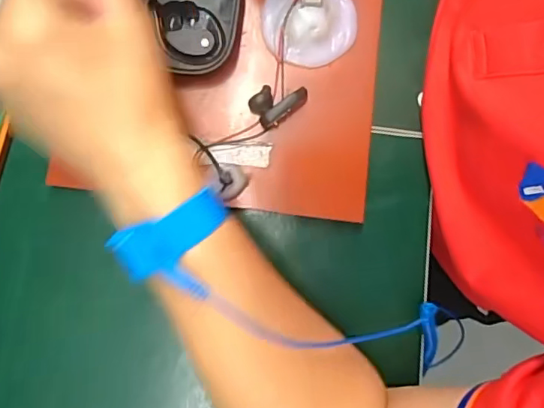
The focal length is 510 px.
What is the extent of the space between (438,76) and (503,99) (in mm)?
60

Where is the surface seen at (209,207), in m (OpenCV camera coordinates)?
(-0.029, 0.000, 0.250)

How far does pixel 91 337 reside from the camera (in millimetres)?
351

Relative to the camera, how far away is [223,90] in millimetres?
327

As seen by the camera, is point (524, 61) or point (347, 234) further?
point (347, 234)

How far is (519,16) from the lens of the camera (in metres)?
0.260

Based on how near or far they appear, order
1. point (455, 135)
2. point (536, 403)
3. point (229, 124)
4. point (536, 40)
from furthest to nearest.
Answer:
point (229, 124)
point (455, 135)
point (536, 40)
point (536, 403)

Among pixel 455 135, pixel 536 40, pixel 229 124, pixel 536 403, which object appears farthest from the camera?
pixel 229 124

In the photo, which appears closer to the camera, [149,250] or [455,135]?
[149,250]

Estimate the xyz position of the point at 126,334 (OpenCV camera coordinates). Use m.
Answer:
(-0.093, 0.080, 0.354)

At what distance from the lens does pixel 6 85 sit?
222 millimetres

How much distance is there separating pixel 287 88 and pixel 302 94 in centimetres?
1.2

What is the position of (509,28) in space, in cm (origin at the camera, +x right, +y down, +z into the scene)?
(13.0, -9.6, 26.5)

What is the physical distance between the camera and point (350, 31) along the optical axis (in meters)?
0.322

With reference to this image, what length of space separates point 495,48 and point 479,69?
0.014 meters

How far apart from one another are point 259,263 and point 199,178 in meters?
0.063

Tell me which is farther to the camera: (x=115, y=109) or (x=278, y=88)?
(x=278, y=88)

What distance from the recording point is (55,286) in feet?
1.146

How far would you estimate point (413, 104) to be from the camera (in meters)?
0.343

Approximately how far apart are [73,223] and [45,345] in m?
0.075

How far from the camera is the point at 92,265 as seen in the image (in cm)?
35.5

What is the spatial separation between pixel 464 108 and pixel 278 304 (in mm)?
150

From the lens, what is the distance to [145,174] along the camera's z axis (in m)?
0.238
